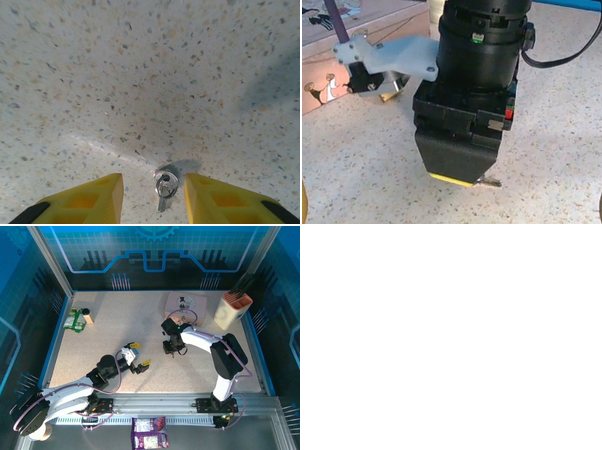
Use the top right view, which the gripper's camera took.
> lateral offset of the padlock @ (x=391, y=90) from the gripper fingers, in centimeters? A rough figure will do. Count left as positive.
5
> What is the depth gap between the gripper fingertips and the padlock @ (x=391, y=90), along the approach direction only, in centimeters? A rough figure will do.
16
